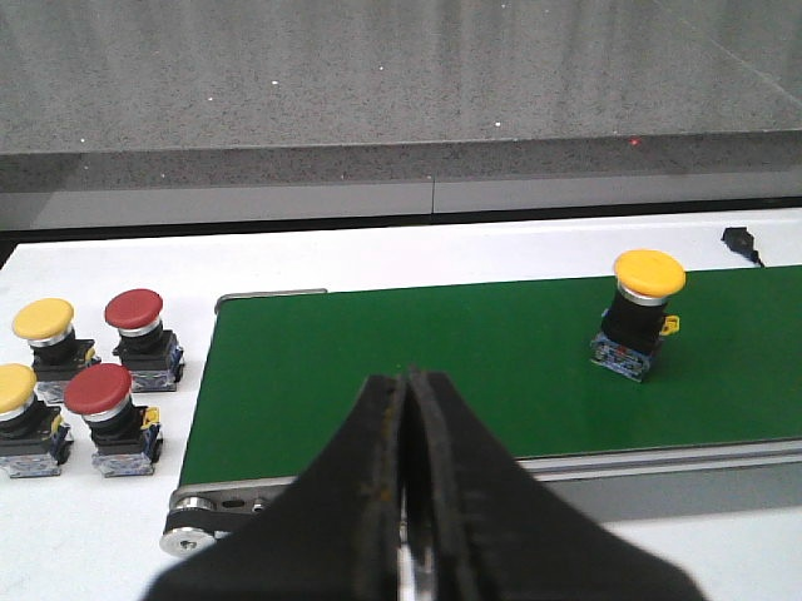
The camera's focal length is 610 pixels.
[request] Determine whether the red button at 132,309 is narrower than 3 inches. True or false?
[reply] True.
